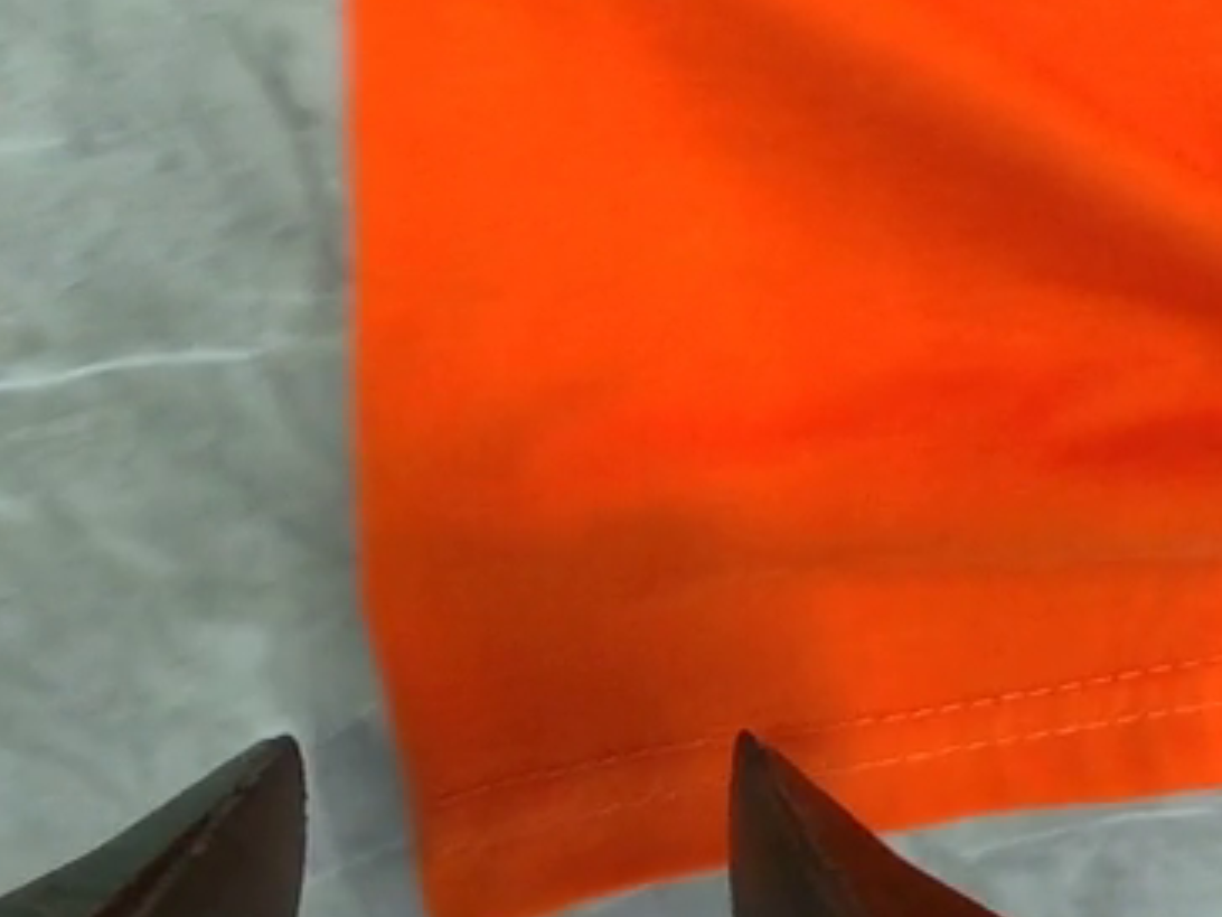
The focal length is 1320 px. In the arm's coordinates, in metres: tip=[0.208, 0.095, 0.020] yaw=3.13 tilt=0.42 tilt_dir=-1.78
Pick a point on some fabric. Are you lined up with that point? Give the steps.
Fabric: at (981, 303)
Spot straight below the gripper: (505, 725)
Error right in the image: about 0.050 m
Error up in the image: about 0.050 m
Image right, in the arm's axes = (cos(yaw), sin(yaw)) = (cos(3.13), sin(3.13)) = (-1.000, 0.012)
Image up, in the arm's axes = (-sin(yaw), cos(yaw)) = (-0.012, -1.000)
Move = error right * image right + error up * image up = 0.050 * (-1.000, 0.012) + 0.050 * (-0.012, -1.000) = (-0.051, -0.049) m
Goal = tip + move = (0.208, 0.095) + (-0.051, -0.049) = (0.157, 0.046) m
Length of the move = sqrt((-0.051)^2 + (-0.049)^2) = 0.071 m
Lined up (within 0.02 m)? 0.071 >= 0.02, so no
